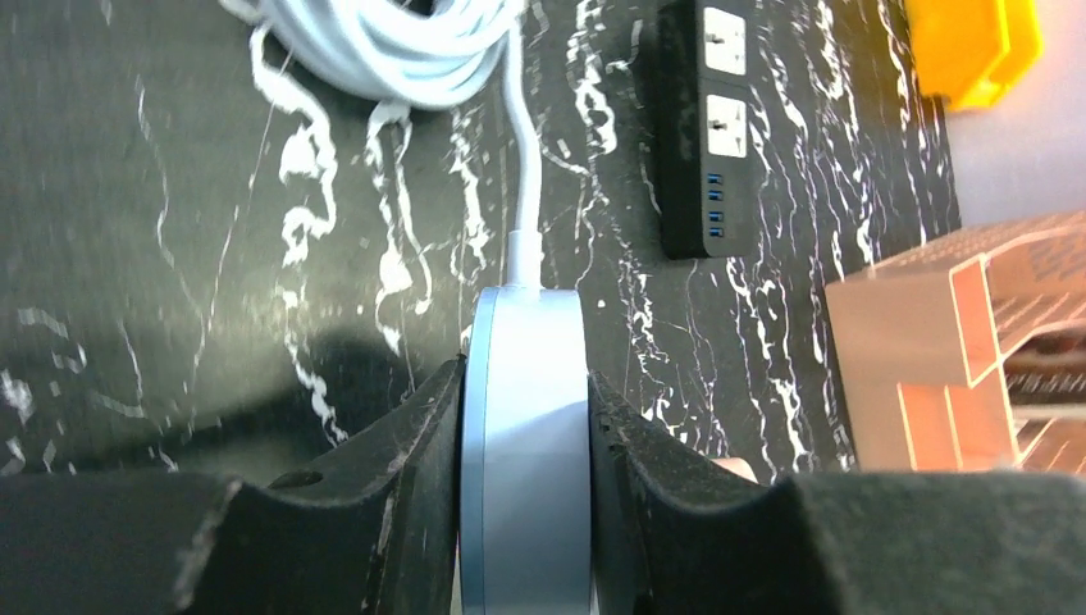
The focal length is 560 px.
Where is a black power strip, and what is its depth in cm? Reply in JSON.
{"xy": [707, 35], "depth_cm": 31.9}
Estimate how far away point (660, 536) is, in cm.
6.1
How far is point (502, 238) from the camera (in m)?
0.282
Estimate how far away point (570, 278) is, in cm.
30.5
